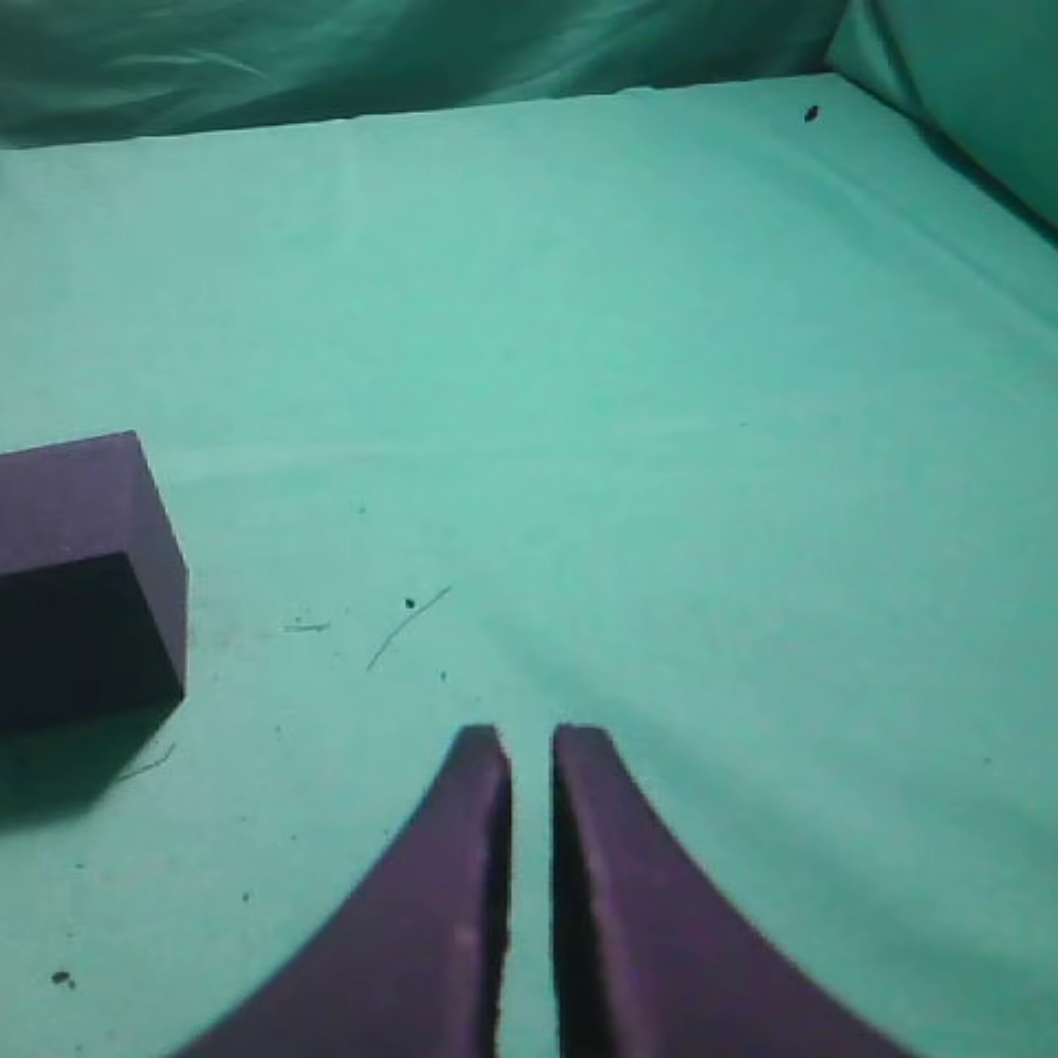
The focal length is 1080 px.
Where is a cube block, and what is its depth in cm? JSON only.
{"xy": [42, 583], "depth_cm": 26.8}
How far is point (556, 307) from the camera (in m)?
0.468
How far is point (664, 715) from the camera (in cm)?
28.7
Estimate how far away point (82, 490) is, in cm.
29.0
